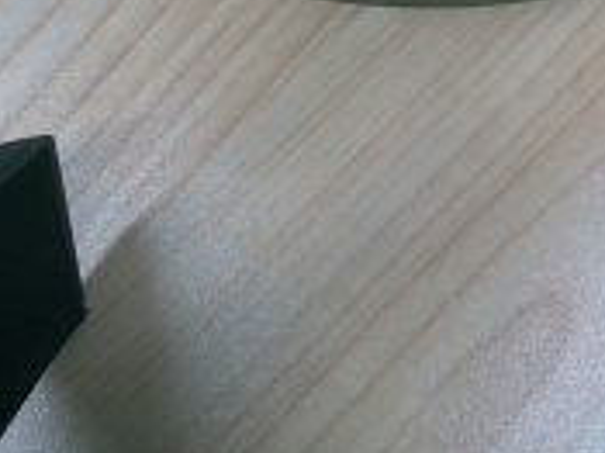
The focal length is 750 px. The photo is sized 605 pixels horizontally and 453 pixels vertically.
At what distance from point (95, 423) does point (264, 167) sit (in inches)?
1.53

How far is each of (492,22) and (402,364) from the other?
53mm

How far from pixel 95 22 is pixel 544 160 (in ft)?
0.23

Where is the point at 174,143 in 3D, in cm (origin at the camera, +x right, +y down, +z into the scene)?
(-1.8, -1.2, 10.8)

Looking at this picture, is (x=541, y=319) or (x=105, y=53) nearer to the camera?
(x=541, y=319)

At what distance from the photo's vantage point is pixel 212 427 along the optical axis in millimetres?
94

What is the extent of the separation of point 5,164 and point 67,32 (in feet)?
0.14

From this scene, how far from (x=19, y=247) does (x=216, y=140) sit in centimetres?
3.5

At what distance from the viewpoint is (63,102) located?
0.11 m

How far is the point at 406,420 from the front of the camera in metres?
0.09

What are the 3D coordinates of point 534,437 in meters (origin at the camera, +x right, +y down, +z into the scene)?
(0.028, 0.026, 0.089)

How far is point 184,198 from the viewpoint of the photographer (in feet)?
0.34

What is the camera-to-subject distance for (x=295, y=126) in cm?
10.7

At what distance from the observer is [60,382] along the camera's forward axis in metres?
0.10

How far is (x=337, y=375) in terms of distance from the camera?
0.10 meters

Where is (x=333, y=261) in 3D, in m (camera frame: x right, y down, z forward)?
(0.004, 0.004, 0.099)

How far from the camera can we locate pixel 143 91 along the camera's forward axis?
11.1 centimetres

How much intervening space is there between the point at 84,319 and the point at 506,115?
63 mm

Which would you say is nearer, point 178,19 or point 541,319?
point 541,319

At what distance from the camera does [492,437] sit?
0.09 meters
